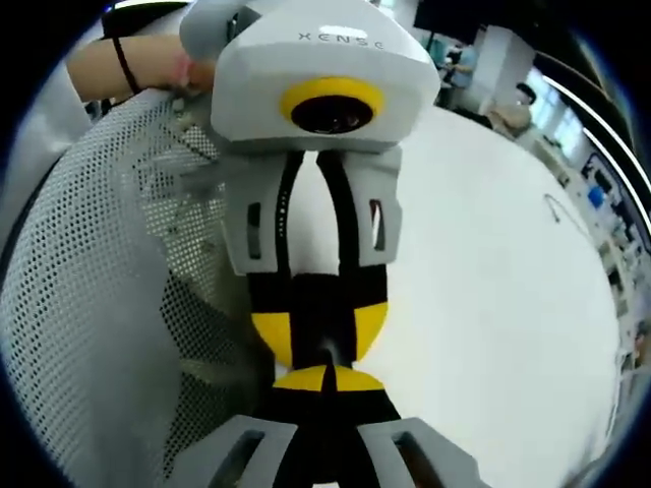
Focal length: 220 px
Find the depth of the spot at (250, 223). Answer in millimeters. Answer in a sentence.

From where the picture was taken, the spot at (250, 223) is about 94 mm away.

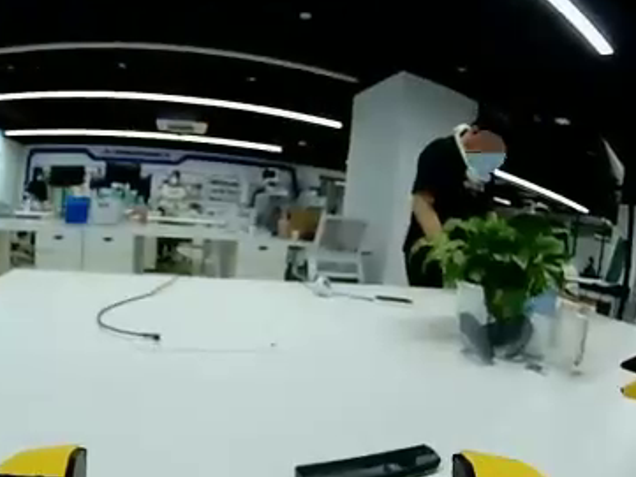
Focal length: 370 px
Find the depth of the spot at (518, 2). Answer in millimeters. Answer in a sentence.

From where the picture was taken, the spot at (518, 2) is about 1841 mm away.

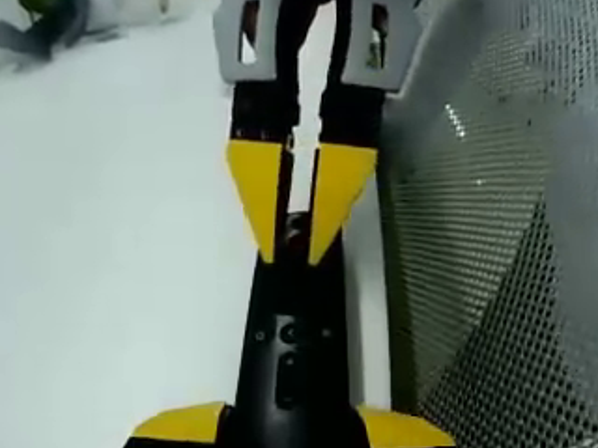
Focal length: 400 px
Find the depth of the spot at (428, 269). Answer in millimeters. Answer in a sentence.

From where the picture was taken, the spot at (428, 269) is about 190 mm away.

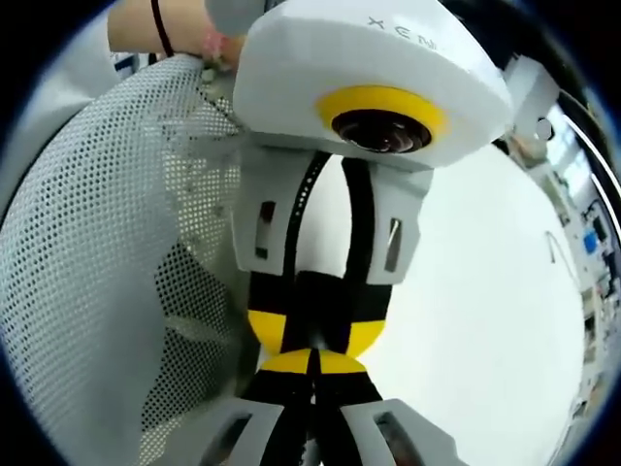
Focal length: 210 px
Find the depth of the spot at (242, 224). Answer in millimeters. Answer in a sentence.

From where the picture was taken, the spot at (242, 224) is about 87 mm away.

